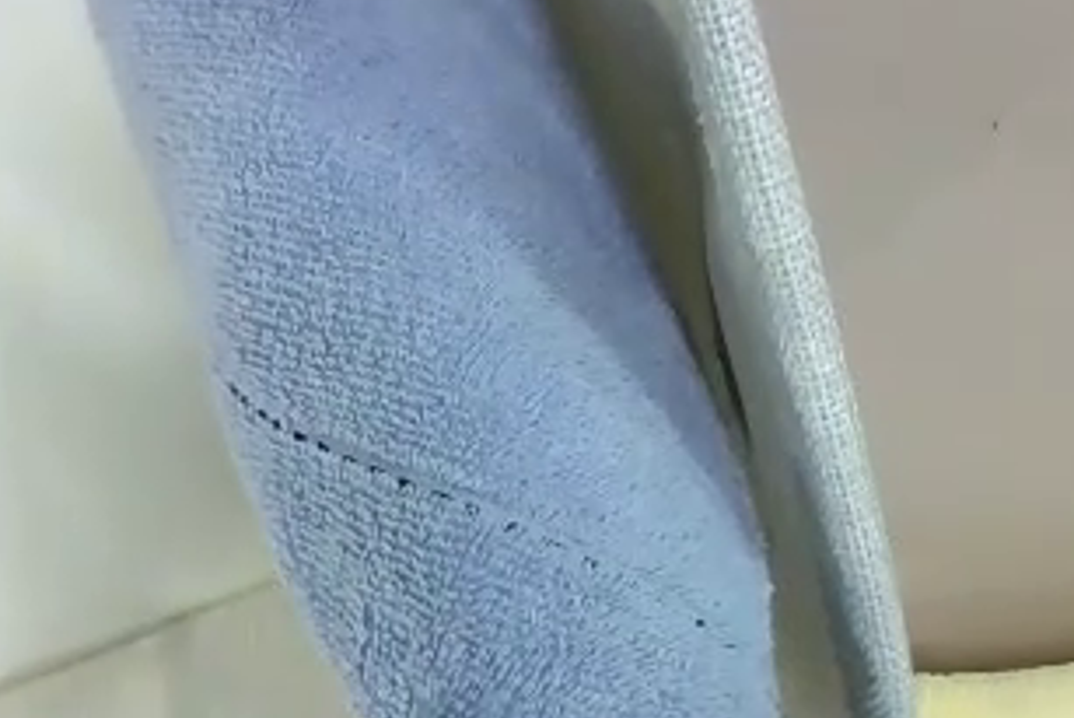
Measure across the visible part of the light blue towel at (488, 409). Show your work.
True size ≈ 6.5 cm
Endpoints: (265, 509), (681, 325)
Size in pixels = sqrt((681 - 265)^2 + (509 - 325)^2) = 455 px
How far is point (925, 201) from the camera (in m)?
0.303
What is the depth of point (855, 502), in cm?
16.4
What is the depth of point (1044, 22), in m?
0.289
